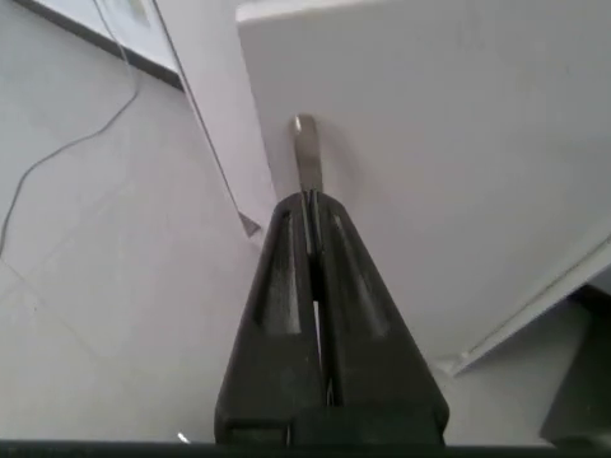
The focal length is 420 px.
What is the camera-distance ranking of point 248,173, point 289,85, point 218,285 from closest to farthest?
point 289,85 < point 248,173 < point 218,285

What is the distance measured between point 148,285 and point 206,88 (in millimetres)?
652

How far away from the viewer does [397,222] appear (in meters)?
0.340

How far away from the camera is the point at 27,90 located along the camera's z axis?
4.841 ft

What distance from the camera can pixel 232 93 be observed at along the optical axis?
578mm

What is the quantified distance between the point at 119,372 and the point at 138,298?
0.610ft

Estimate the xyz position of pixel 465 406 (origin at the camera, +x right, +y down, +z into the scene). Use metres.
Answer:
(0.331, 0.371, 0.893)

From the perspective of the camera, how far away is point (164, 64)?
130.4 cm

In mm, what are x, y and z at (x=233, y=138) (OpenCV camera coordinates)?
(-120, -151, 689)

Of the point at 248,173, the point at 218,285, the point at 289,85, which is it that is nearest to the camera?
the point at 289,85

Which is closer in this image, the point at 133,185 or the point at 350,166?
the point at 350,166

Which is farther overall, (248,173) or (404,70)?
(248,173)

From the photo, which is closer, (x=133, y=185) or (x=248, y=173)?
(x=248, y=173)

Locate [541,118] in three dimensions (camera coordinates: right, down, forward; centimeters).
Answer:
(13.2, -6.2, 24.3)

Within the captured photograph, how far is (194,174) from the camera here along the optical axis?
1220 millimetres

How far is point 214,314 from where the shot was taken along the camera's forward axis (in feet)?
3.382

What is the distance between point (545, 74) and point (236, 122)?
0.487m

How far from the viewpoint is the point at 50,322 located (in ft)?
3.476

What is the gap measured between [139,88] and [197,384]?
101.4 centimetres

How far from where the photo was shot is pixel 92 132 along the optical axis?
4.407 ft

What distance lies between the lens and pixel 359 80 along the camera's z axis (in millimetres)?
207

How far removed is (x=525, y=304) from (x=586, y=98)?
379mm

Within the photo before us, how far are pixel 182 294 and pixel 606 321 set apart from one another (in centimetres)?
92.3
